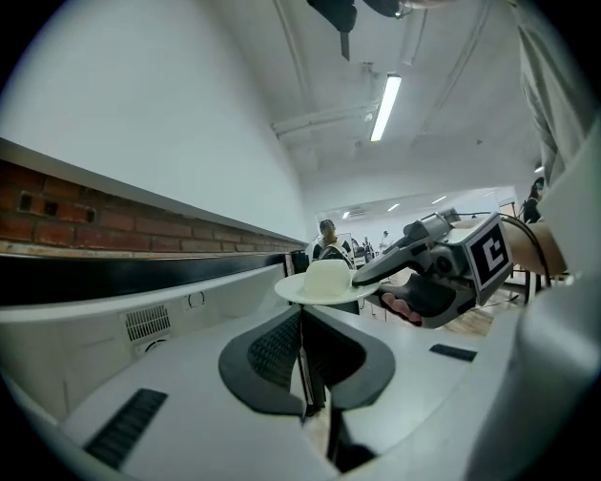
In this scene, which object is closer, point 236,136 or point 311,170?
point 236,136

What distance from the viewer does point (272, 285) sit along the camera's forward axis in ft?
0.972

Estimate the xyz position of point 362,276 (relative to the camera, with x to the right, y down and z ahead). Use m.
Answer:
(0.078, 0.045, 0.170)

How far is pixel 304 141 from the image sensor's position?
2.167 meters

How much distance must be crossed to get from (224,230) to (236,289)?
0.515m

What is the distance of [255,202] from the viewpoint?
0.877m

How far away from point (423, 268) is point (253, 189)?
36.77 inches

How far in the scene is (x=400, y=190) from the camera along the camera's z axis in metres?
2.776

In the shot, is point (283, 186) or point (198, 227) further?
point (283, 186)

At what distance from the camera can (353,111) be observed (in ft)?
4.314

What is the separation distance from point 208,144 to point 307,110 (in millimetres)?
1866

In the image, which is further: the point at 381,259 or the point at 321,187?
the point at 321,187

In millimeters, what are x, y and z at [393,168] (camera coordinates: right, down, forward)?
(2129, -1649, 2760)

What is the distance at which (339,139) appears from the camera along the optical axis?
7.237 feet

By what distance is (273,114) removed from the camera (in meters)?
1.553

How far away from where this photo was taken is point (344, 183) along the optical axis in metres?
2.994

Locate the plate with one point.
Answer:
[293, 289]

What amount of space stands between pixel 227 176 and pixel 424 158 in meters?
4.262
